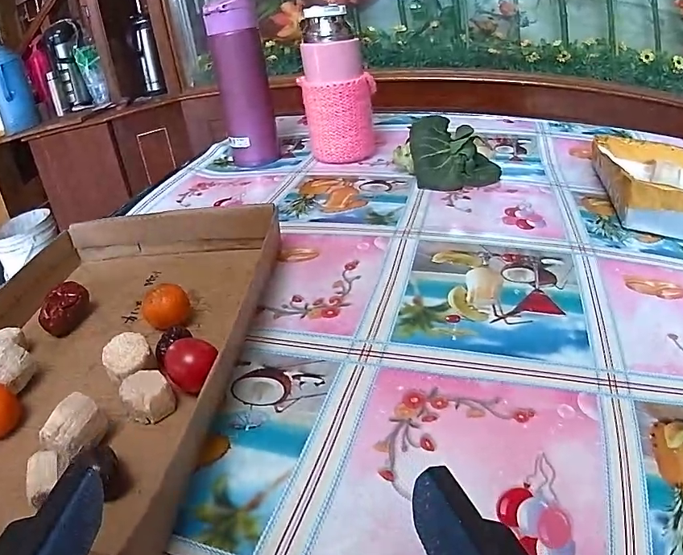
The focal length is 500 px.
Of the surface at <17, 296> and the surface at <659, 470>, is the latter farther from the camera?
no
What's the 3D distance the surface at <133, 515> to the surface at <417, 544>? A rough figure will do.
0.12 metres
Estimate the depth separation of the surface at <264, 352> relative to the surface at <133, 515>. A rough figure will do.
0.10 metres
Find the distance between the surface at <395, 315> and the camera. A rough figure will do.
0.31 metres
I want to know how far the surface at <2, 235> is from the surface at <17, 296>. A rough figure will do.
1.86 metres
